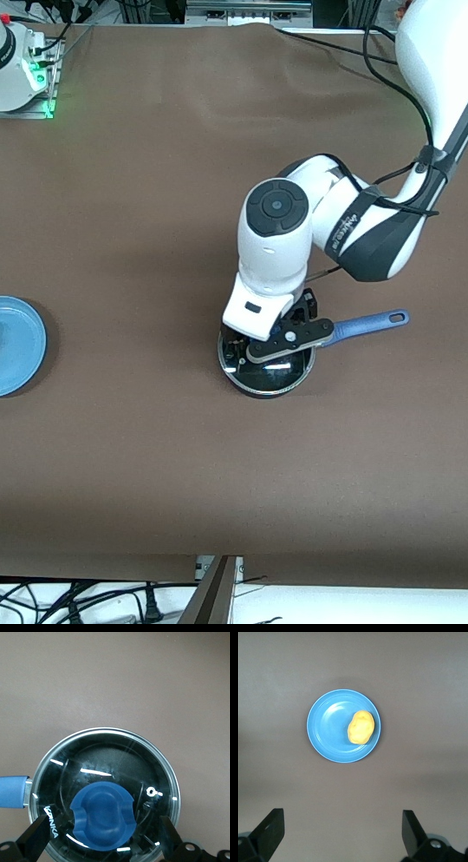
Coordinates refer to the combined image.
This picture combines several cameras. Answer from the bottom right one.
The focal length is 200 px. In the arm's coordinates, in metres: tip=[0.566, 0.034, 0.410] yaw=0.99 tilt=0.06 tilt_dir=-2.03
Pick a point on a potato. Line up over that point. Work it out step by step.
Potato: pixel (361, 725)
Spot straight below the gripper: (360, 744)
Offset right in the picture ≈ 0.004 m
Offset up in the picture ≈ 0.053 m
Picture right, in the arm's axes = (cos(yaw), sin(yaw)) = (cos(0.99), sin(0.99)) = (0.549, 0.836)
Picture up, in the arm's axes = (-sin(yaw), cos(yaw)) = (-0.836, 0.549)
Move = offset right × picture right + offset up × picture up = 0.004 × (0.549, 0.836) + 0.053 × (-0.836, 0.549) = (-0.042, 0.032) m
New position = tip + move = (0.566, 0.034) + (-0.042, 0.032) = (0.524, 0.066) m
Length of the move = √((-0.042)² + 0.032²) = 0.053 m
Lined up already (within 0.02 m)? 0.053 ≥ 0.02, so no
